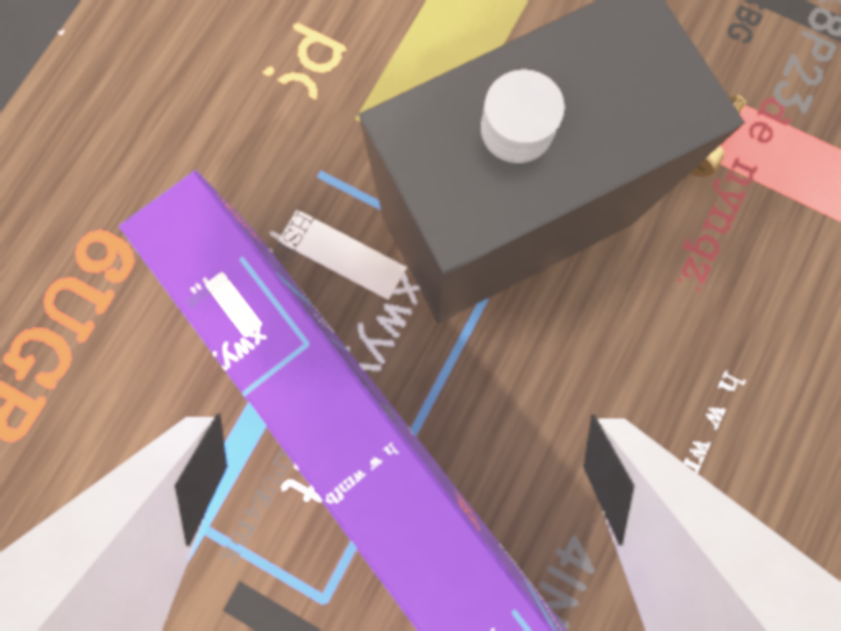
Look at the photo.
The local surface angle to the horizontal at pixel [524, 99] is 0 degrees.
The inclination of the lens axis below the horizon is 80 degrees.
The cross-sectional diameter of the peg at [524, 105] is 1.4 cm.
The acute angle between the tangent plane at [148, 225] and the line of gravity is 90 degrees.
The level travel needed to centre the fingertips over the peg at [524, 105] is 6.1 cm.
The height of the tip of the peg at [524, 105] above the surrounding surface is 0.8 cm.
